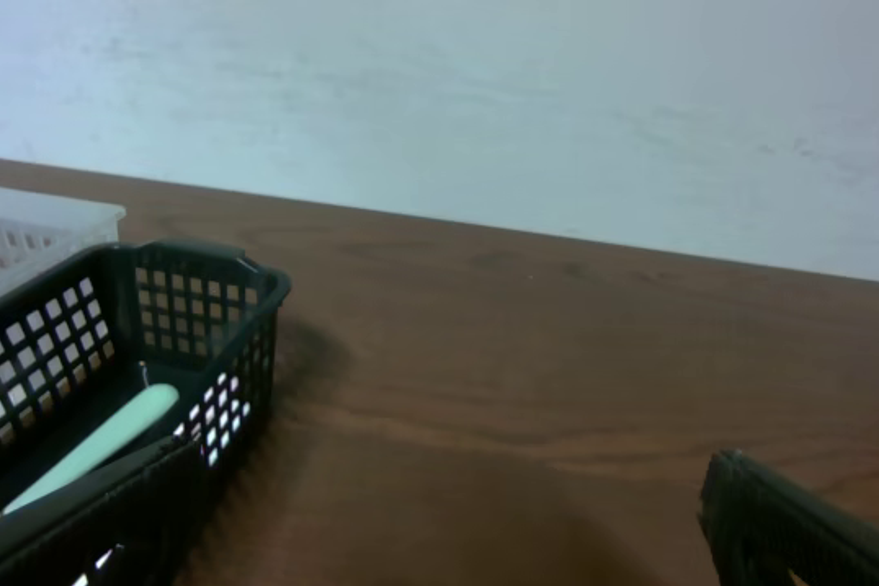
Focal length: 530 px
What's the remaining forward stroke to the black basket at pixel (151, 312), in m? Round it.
0.23 meters
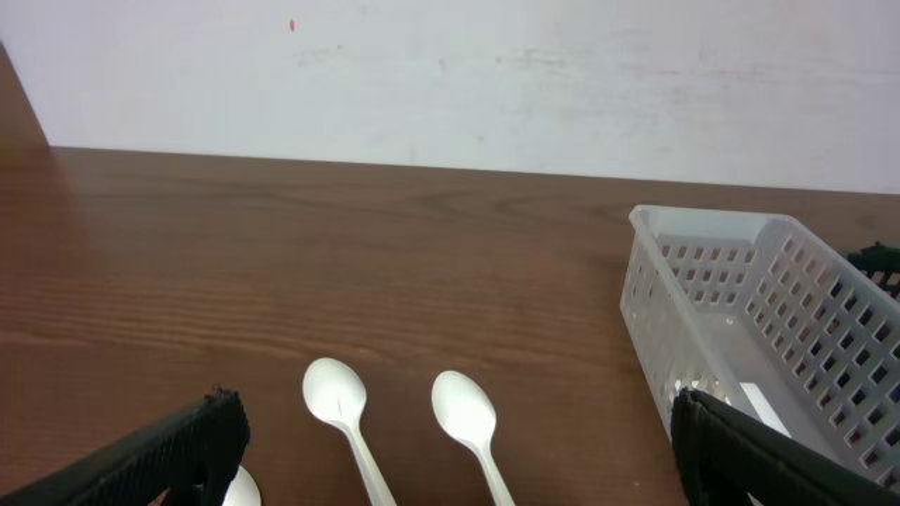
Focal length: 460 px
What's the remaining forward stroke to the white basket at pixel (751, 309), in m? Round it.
0.25 meters
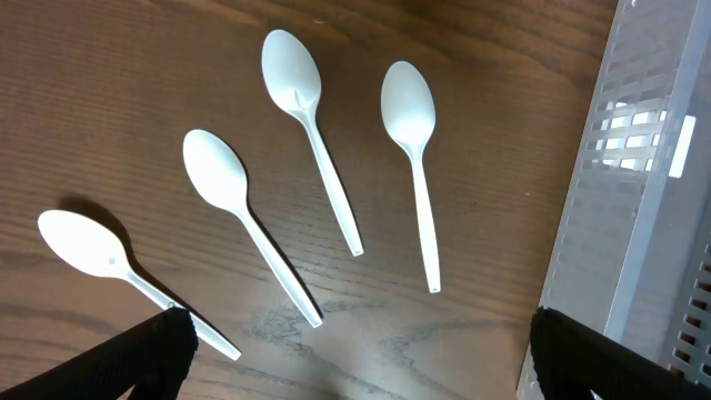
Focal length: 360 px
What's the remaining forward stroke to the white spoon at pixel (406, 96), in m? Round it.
0.19 meters
